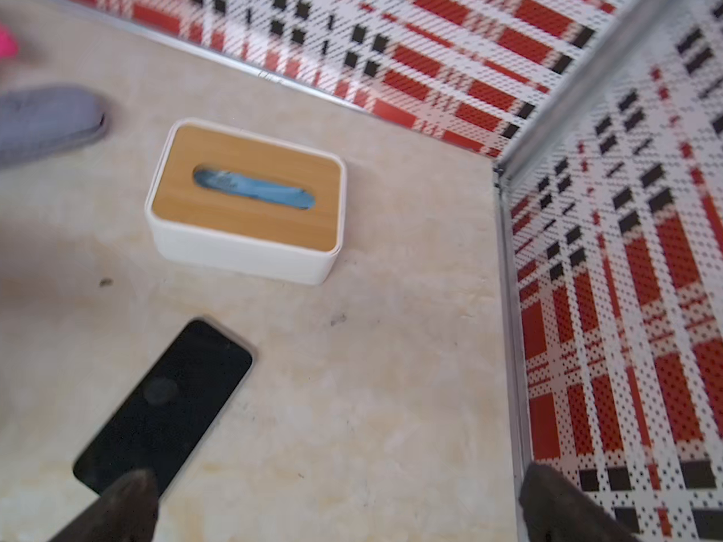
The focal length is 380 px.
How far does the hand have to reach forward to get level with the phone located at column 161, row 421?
Around 17.5 centimetres
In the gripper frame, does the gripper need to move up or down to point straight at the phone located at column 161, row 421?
Down
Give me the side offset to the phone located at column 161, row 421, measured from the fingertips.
Left 14.7 centimetres
